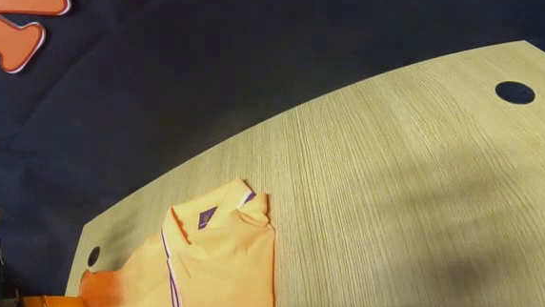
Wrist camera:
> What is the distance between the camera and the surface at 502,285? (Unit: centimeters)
The camera is 16.2 cm from the surface at 502,285.
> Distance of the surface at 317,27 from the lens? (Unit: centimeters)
Maybe 37.7 cm.
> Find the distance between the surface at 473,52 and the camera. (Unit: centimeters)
38.5 cm from the camera.
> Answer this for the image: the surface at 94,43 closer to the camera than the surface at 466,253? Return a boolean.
False
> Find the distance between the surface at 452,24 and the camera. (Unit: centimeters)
35.4 cm, roughly.
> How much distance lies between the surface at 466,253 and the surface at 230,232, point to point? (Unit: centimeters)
The distance is about 25.1 cm.
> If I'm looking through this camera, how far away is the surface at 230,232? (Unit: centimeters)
Estimated at 34.0 cm.
